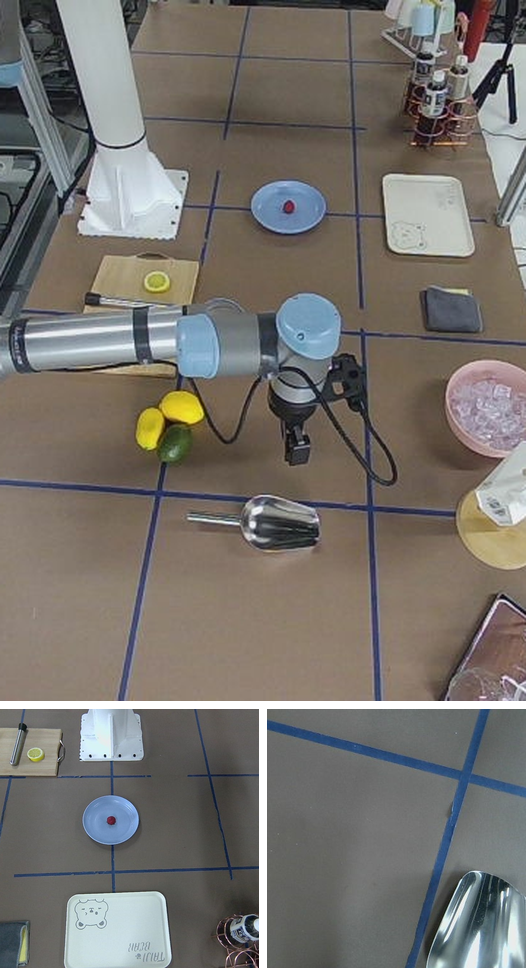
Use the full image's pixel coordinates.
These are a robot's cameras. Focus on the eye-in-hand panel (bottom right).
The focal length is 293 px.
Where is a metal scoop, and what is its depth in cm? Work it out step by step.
Position in the image: (479, 940)
Edges: (435, 935), (525, 935)
Size in the image = 525 - 435 = 90 px
Actual size: about 9.3 cm
Depth = focal length * actual size / size in the image = 293 * 9.3 / 90 = 30.3 cm
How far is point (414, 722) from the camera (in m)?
0.31
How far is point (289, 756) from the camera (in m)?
0.32
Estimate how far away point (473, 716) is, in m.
0.31
